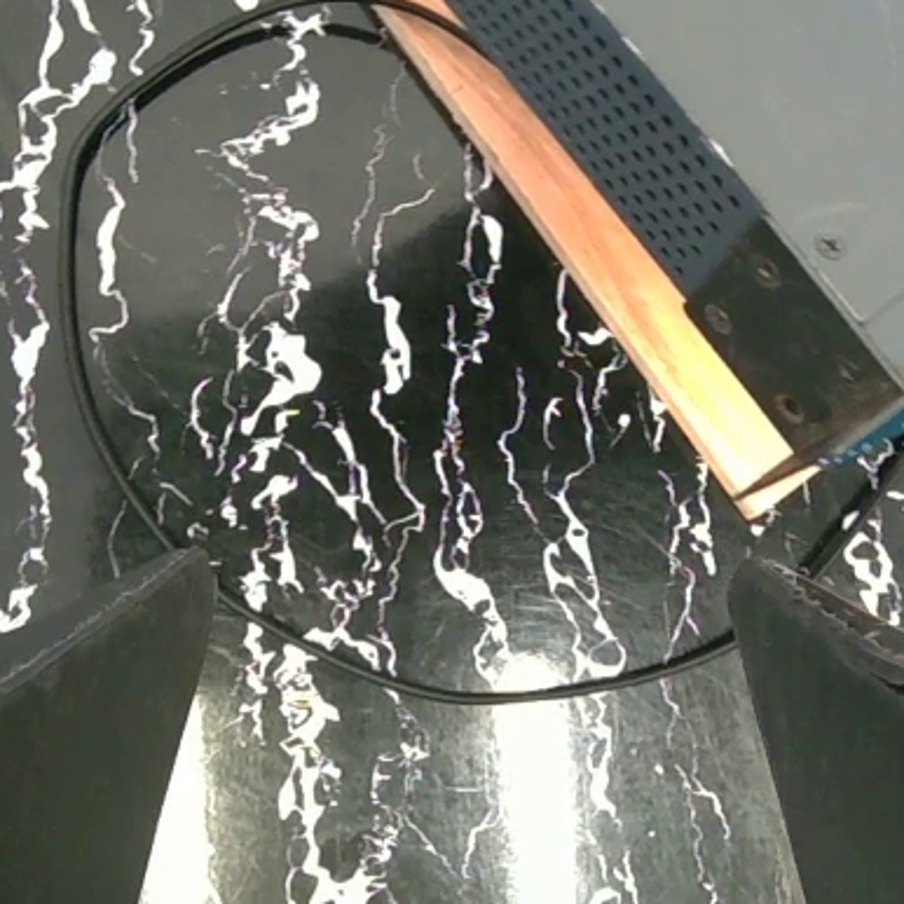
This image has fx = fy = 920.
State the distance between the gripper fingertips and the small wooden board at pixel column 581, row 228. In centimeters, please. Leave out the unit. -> 37.4
